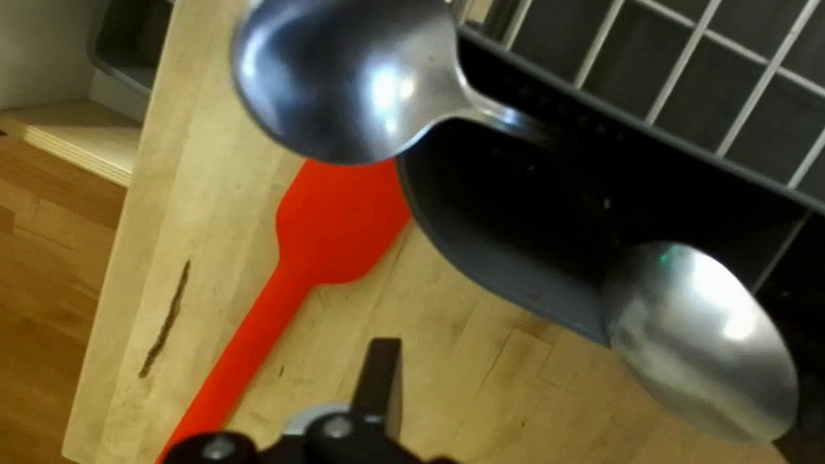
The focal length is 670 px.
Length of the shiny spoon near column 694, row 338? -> 59mm
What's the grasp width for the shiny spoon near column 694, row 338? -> 35mm
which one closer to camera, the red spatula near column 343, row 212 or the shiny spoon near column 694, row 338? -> the shiny spoon
